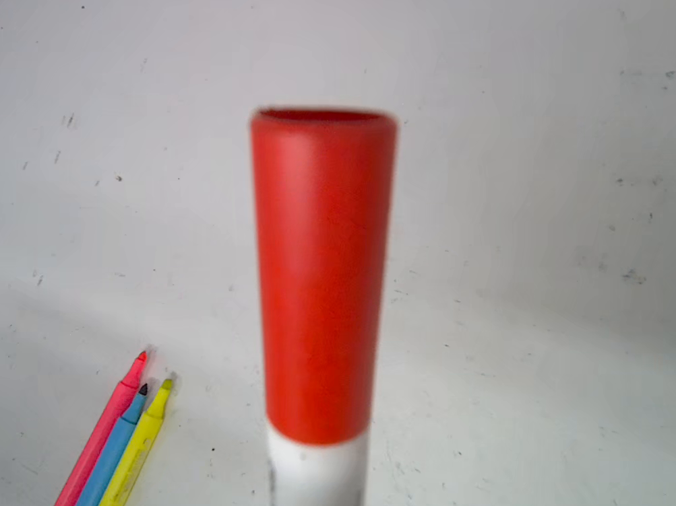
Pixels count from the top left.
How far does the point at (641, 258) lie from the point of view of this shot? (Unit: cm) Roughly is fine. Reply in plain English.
27 centimetres or so.

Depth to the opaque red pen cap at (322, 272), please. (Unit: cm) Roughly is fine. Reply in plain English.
Maybe 5 centimetres.

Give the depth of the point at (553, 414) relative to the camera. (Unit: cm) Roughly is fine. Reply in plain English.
25 centimetres, roughly.

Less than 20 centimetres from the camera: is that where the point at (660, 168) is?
no

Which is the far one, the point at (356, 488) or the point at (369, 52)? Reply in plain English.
The point at (369, 52) lies farther out.

